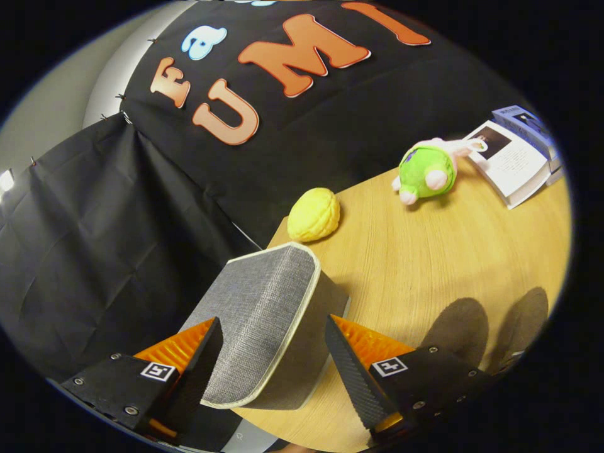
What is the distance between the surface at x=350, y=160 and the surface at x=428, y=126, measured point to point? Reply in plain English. The distance is about 32.3 cm.
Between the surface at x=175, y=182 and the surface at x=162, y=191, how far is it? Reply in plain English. Around 8.4 cm.
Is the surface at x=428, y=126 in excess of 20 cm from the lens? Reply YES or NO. YES
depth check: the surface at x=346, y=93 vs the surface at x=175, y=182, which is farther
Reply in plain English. The surface at x=175, y=182 is further.
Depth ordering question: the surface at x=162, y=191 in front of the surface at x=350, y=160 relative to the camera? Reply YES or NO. NO
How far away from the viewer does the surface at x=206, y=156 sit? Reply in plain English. Looks like 87.3 cm.
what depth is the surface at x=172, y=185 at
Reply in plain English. It's about 86.2 cm away.
